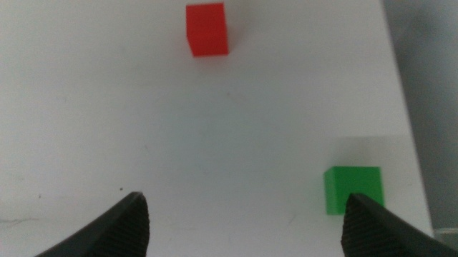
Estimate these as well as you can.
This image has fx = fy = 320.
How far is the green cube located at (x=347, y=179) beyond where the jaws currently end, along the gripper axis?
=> 0.204 metres more.
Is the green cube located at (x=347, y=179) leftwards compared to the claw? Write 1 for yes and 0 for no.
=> 0
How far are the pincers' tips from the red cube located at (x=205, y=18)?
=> 0.346 metres from the fingertips.
